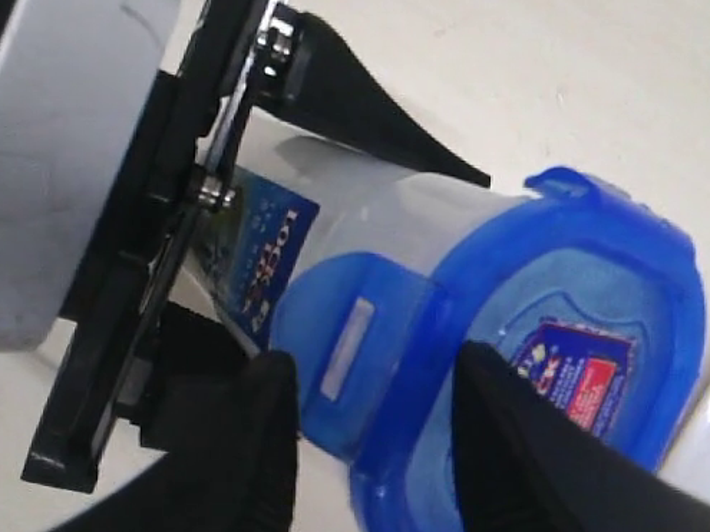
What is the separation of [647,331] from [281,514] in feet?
0.251

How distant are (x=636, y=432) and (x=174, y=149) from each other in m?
0.104

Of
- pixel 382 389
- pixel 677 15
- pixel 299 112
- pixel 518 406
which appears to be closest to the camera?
pixel 518 406

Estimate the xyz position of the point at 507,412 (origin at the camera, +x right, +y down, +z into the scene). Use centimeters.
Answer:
(1.9, 1.9, 9.2)

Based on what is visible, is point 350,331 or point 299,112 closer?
point 350,331

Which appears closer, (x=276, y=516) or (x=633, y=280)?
(x=276, y=516)

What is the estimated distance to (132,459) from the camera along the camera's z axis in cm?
29.4

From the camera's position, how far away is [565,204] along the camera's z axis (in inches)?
4.57

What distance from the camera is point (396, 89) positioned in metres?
0.284

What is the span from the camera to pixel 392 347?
0.373ft

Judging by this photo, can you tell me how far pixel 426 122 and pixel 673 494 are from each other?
224 mm

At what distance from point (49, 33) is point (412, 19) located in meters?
0.204

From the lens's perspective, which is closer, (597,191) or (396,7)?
(597,191)

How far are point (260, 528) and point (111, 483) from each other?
9.34 inches

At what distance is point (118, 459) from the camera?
0.295 meters

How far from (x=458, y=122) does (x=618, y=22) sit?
72 millimetres

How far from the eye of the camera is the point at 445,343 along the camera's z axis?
0.113 metres

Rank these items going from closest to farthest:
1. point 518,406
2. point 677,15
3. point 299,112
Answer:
point 518,406 < point 299,112 < point 677,15

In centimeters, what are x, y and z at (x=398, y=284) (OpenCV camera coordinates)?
(0.7, 0.3, 11.5)

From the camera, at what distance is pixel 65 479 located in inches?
5.42

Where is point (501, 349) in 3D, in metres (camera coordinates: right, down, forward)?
(0.025, 0.014, 0.121)

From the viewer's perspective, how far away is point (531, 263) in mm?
117

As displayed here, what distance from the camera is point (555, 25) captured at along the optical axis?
0.906ft
